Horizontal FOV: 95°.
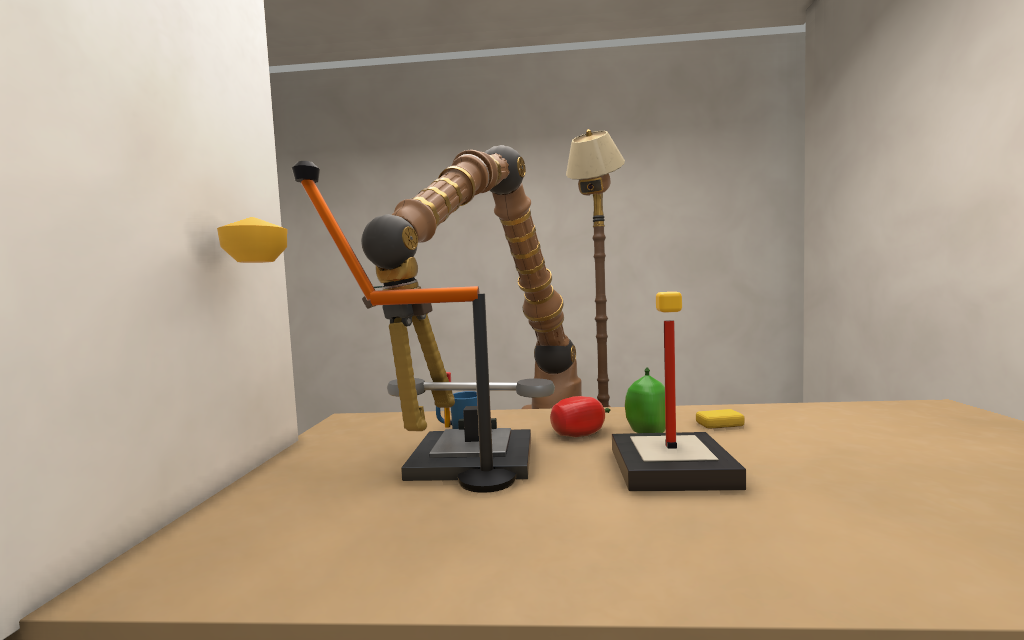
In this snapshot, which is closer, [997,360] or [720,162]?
[997,360]

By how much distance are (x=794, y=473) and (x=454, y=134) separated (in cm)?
260.7

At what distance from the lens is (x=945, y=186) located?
1.631 m

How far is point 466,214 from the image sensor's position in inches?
112.80

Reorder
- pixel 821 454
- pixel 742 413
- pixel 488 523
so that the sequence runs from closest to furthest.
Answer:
1. pixel 488 523
2. pixel 821 454
3. pixel 742 413

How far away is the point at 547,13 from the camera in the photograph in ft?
7.759

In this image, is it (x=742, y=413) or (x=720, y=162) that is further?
(x=720, y=162)

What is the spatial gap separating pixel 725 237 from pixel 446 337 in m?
1.790

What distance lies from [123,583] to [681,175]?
2.894 m

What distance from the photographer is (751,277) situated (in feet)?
9.123

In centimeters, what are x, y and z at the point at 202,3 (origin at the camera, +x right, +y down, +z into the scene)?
(-53.4, -54.6, 80.5)

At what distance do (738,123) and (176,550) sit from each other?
3.099m

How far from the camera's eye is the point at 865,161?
6.650 ft

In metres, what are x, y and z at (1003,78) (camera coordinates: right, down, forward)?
(1.489, -0.732, 1.415)

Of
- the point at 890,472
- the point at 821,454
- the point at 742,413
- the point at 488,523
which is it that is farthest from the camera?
the point at 742,413

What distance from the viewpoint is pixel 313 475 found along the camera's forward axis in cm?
85.5

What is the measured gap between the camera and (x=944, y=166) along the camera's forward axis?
163.2 centimetres

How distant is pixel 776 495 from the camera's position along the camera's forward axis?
27.67 inches

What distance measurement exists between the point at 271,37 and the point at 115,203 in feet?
7.893

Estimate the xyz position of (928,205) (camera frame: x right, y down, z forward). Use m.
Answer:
(1.521, -0.418, 1.706)

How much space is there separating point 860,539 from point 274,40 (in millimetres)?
3129

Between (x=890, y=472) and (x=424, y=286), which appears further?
(x=424, y=286)

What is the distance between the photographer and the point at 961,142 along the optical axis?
5.129ft
